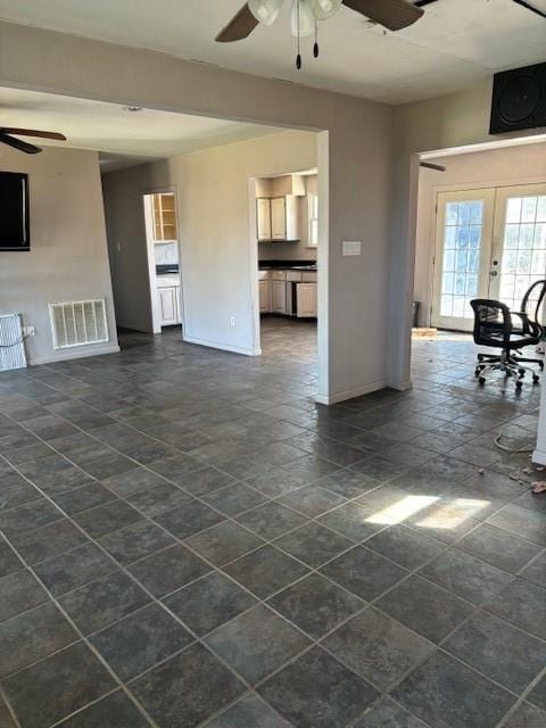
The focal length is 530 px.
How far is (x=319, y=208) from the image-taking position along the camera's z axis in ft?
14.8

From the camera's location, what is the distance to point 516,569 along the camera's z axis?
239 centimetres

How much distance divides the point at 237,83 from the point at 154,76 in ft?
2.09

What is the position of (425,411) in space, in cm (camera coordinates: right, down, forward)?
(132, 41, 457)

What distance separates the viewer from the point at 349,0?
2.00 metres

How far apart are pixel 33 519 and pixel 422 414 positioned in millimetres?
3056

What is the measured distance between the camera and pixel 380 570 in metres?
2.40

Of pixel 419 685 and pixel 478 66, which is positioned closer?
pixel 419 685

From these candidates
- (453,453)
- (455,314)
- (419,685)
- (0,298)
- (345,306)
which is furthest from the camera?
(455,314)

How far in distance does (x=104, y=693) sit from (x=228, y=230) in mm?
5682

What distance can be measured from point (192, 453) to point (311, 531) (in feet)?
4.29

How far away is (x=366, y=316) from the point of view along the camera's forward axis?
4980 millimetres

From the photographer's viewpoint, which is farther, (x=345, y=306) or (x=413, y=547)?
(x=345, y=306)

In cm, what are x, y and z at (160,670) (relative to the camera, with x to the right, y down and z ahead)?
(-40, 108, 187)

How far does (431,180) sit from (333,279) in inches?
183

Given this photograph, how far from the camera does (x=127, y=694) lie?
178 cm

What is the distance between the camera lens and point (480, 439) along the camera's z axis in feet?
12.8

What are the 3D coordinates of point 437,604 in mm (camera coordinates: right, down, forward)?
(676, 990, 2180)

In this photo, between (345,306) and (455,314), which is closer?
(345,306)

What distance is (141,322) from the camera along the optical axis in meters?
8.70

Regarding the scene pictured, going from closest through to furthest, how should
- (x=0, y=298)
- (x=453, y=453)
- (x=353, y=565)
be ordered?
(x=353, y=565), (x=453, y=453), (x=0, y=298)

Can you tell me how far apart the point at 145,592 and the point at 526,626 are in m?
1.55

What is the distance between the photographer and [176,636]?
2.04m
